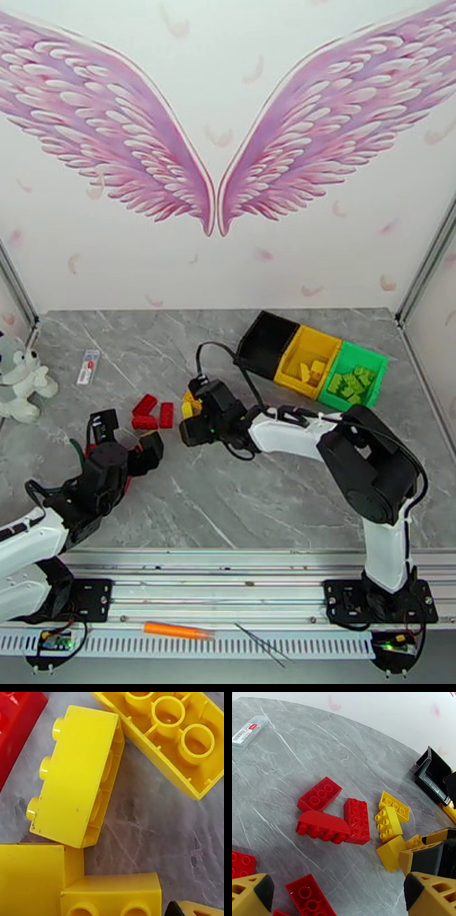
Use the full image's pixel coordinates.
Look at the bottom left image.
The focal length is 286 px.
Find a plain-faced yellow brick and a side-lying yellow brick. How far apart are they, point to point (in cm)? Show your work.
Plain-faced yellow brick: at (28, 885), depth ≈ 9.2 cm
Side-lying yellow brick: at (77, 775), depth ≈ 9.6 cm
Difference across the image ≈ 4.2 cm
Depth difference = 9.6 - 9.2 = 0.4 cm
Total distance = √(difference across the image² + depth difference²) = √(4.2² + 0.4²) = 4.2 cm
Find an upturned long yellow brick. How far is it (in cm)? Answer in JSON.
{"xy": [168, 718], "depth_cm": 10.7}
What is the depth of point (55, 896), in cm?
8.9
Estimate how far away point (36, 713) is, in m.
0.14
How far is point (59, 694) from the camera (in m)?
0.14
